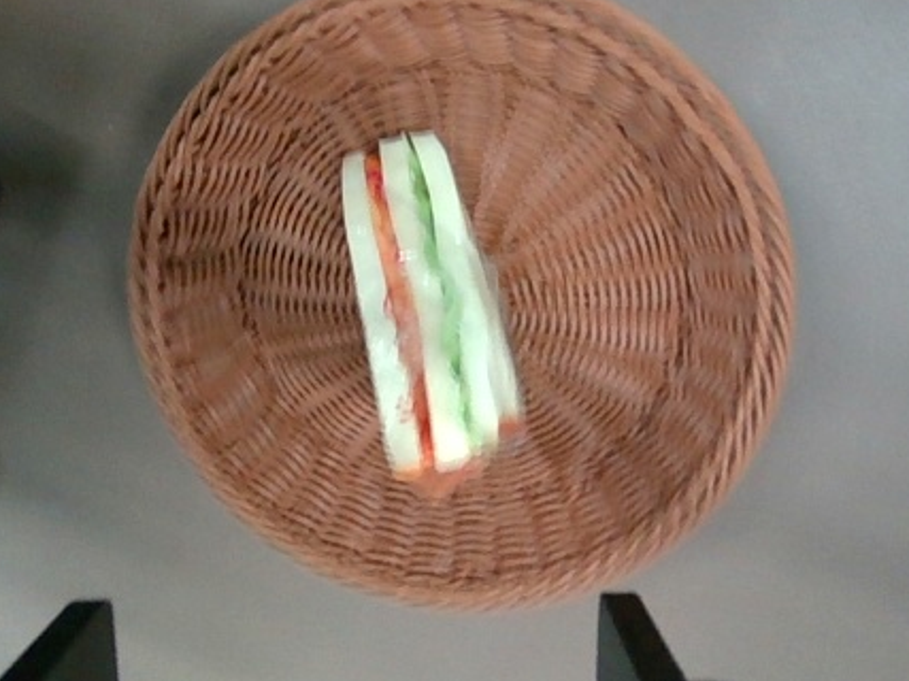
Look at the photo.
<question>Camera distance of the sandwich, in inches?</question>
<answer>approximately 12.6 in</answer>
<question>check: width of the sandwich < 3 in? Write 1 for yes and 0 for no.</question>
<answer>1</answer>
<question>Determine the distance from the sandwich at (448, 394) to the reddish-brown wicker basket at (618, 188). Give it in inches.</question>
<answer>approximately 5.4 in</answer>
